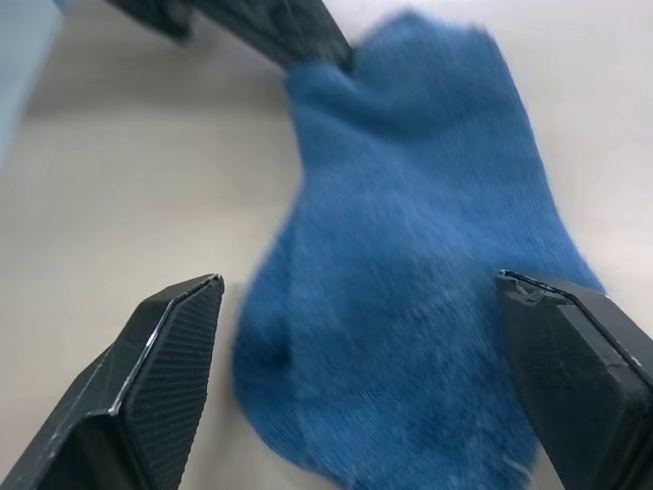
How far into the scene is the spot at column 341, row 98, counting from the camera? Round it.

Approx. 5 inches

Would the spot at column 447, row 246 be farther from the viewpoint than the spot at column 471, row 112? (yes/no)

No

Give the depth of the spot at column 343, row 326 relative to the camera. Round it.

Approx. 4 inches

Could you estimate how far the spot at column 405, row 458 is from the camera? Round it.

Approx. 3 inches

